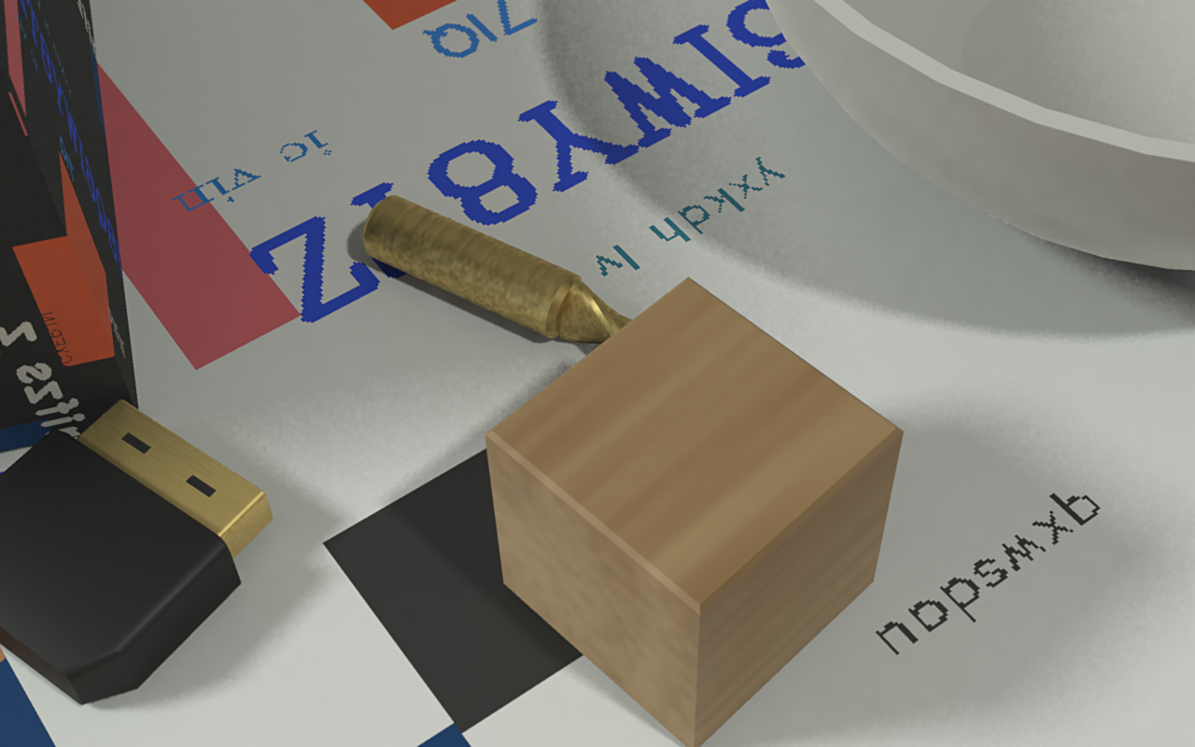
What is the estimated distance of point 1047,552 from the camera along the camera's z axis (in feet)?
0.744

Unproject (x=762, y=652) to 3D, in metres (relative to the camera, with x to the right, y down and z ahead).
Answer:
(0.020, 0.034, 0.206)

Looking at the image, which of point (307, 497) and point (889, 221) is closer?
point (307, 497)

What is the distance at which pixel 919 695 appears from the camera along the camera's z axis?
214mm

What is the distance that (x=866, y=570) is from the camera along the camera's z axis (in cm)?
21.9

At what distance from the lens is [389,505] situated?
9.21 inches

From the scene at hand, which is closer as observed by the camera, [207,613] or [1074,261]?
[207,613]

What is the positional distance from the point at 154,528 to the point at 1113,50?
0.176 m

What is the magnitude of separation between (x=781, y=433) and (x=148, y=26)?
0.161 m

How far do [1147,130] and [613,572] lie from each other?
133 mm

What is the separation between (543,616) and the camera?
0.221 m

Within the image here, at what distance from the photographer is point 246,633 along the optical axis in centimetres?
22.2

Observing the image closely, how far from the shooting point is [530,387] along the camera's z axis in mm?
247

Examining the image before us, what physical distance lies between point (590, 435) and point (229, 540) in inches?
2.23

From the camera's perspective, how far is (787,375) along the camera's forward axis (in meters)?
0.202

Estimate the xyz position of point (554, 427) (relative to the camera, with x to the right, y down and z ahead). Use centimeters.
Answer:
(-0.5, 0.6, 19.8)

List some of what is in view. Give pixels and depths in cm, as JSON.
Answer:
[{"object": "block", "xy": [691, 506], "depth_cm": 19.1}]

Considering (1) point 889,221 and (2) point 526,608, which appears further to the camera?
(1) point 889,221
